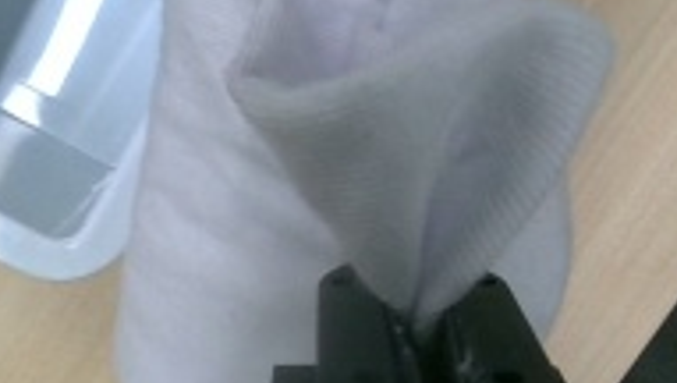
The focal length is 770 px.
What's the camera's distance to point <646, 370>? 13.5 inches
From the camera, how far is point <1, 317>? 9.2 inches
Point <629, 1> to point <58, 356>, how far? 8.3 inches
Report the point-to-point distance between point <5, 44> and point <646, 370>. 11.5 inches
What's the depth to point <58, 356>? 9.4 inches
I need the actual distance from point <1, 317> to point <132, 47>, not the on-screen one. 3.6 inches
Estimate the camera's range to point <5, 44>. 8.8 inches
